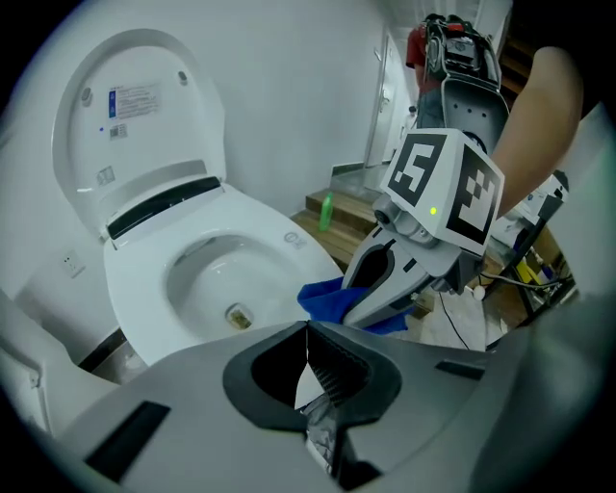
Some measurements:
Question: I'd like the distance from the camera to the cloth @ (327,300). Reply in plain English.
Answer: Around 0.155 metres.

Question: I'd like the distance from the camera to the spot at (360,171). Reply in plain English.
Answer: Around 1.656 metres.

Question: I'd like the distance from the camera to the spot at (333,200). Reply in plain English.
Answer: Around 1.084 metres.

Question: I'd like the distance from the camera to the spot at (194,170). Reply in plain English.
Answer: Around 0.341 metres.

